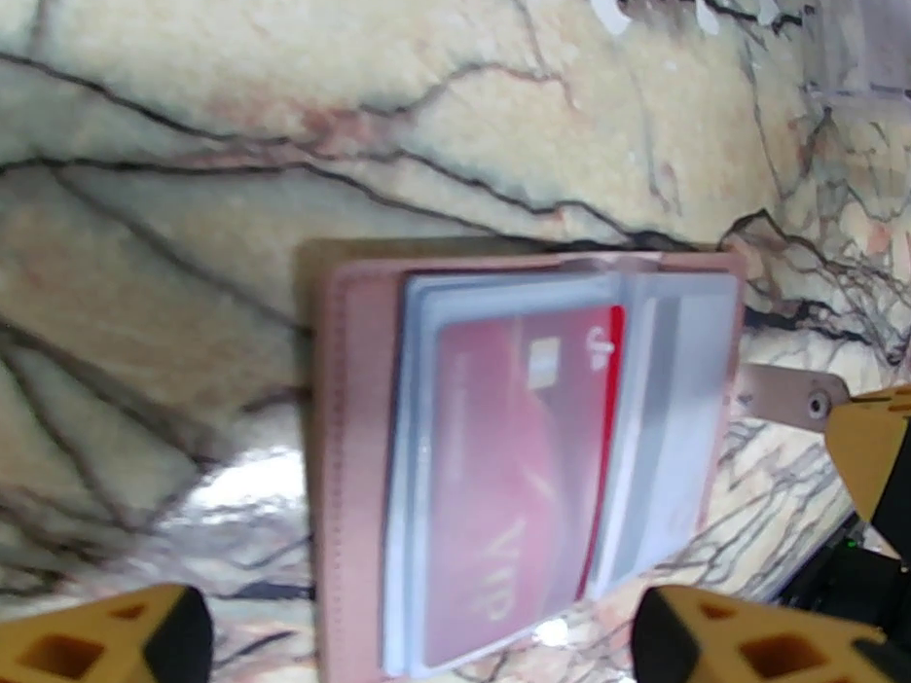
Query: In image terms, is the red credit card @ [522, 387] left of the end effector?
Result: No
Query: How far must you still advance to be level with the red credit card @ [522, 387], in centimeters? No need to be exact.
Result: 5cm
